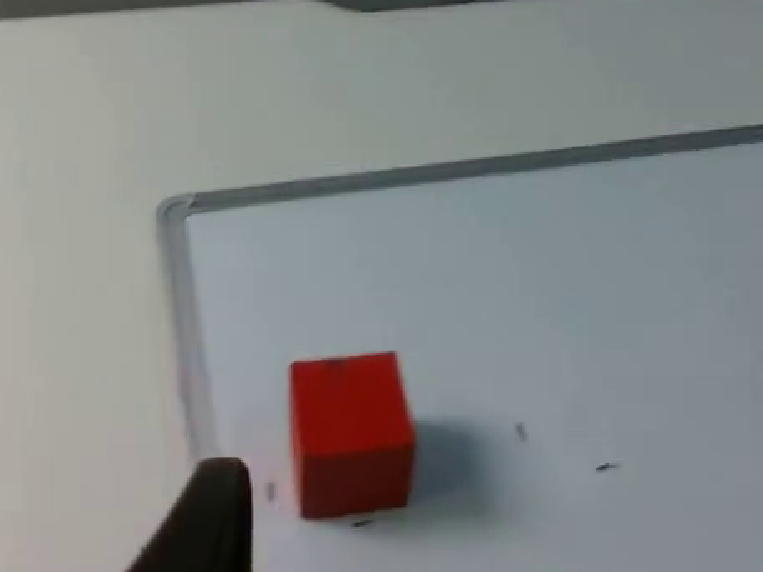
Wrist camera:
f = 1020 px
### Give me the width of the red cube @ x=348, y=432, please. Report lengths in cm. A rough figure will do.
5 centimeters

